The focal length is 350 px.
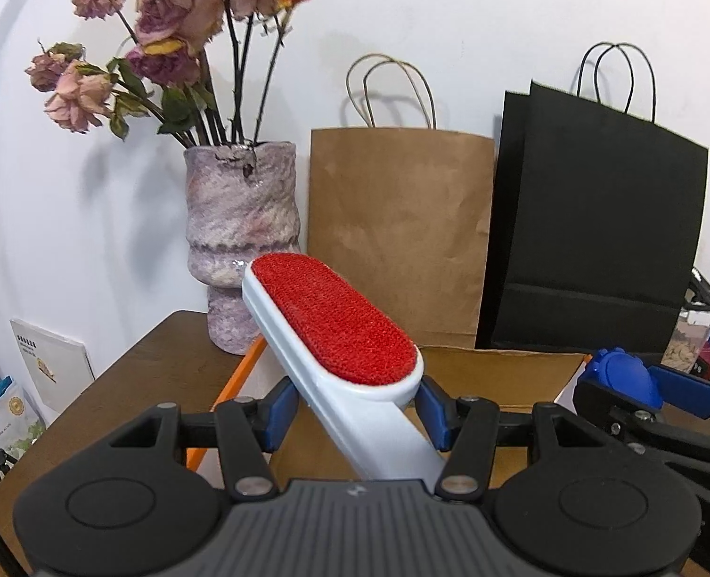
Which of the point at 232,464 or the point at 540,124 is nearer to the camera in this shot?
the point at 232,464

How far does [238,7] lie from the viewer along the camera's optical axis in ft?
0.66

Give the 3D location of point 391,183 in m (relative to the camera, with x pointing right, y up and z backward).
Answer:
(0.039, 0.111, -0.360)

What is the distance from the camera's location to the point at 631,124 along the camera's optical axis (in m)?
0.25

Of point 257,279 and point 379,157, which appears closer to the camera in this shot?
point 257,279

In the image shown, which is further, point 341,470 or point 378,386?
point 341,470

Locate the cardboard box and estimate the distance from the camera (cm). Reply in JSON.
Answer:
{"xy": [501, 364], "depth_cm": 31.6}

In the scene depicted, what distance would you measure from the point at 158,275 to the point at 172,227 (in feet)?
0.31

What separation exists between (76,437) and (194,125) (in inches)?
13.34

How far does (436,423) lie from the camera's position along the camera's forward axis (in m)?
0.11

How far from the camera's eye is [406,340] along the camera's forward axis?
150 mm

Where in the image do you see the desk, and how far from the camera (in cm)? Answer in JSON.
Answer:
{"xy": [139, 359], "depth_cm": 37.2}

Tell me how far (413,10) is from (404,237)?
0.29 m

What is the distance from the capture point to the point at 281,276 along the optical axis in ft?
0.59

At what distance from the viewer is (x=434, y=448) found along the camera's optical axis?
10.4 centimetres

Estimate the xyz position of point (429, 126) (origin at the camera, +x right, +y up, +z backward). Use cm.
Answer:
(8.7, 19.2, -38.0)

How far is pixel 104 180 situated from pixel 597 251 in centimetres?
71.6

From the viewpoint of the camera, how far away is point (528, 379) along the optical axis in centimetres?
32.1

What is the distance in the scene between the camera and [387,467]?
3.87 inches
